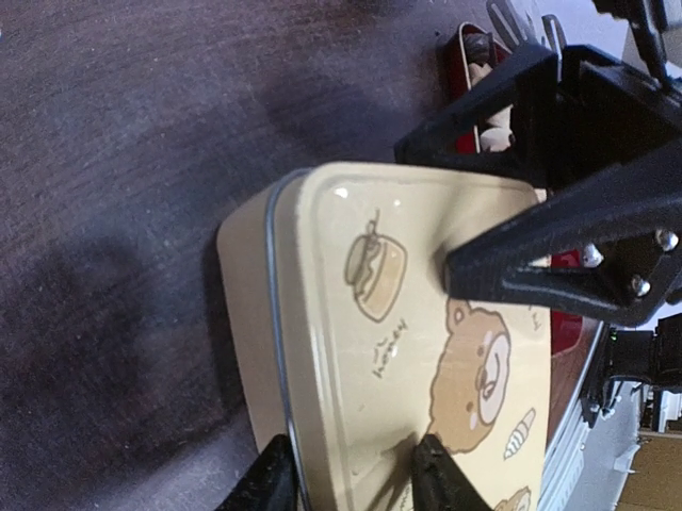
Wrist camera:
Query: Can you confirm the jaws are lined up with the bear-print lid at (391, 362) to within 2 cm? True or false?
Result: False
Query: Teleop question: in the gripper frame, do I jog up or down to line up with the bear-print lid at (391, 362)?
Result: Up
